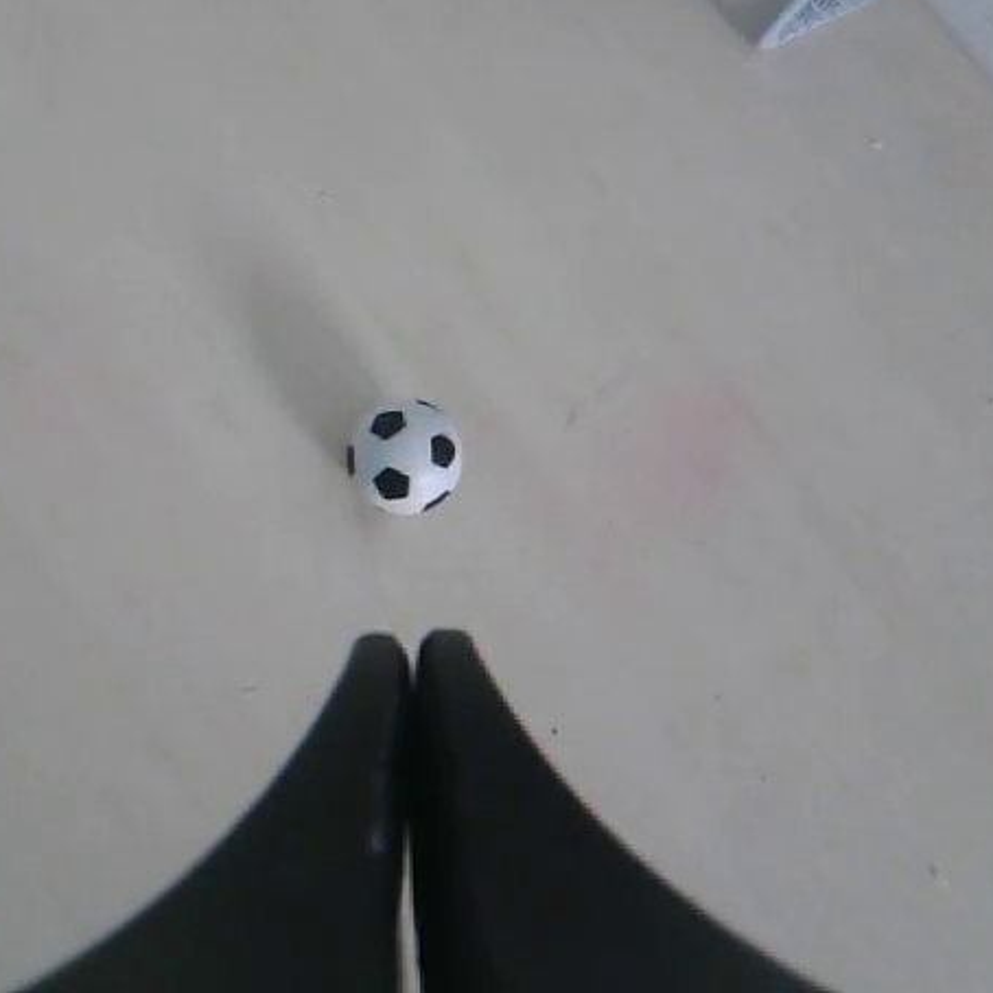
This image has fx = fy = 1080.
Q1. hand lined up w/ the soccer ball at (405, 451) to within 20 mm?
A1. no

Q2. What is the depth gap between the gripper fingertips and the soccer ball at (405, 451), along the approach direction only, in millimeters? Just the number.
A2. 189

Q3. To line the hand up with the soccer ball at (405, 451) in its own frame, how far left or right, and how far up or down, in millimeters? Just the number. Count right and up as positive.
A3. -3, -44

